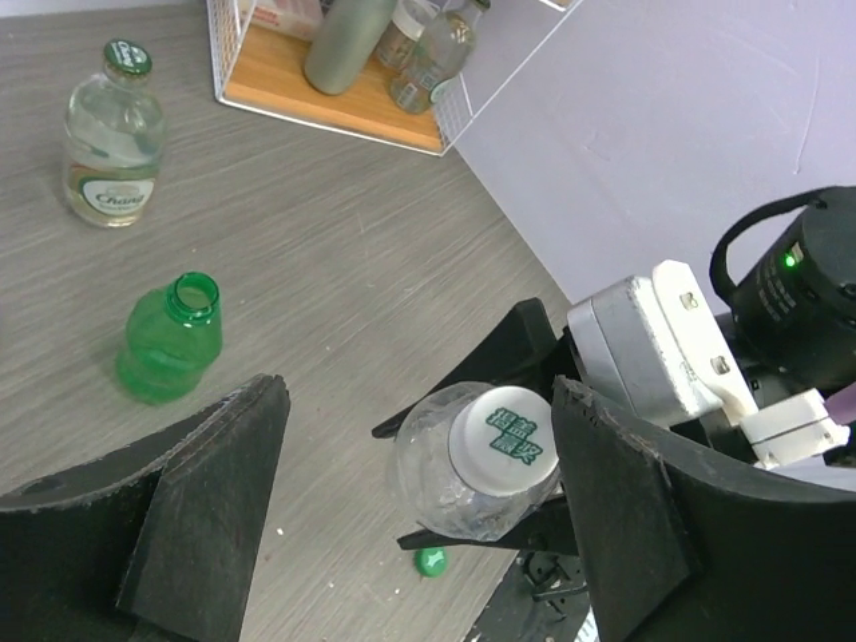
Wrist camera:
The white cap seen at (503, 455) doesn't move. Which way, right or left, does the green bottle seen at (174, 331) need to travel in the image to reach it? -> right
What depth direction, closer to the camera or farther from it, takes the green bottle to the white cap seen at (503, 455)? -> closer
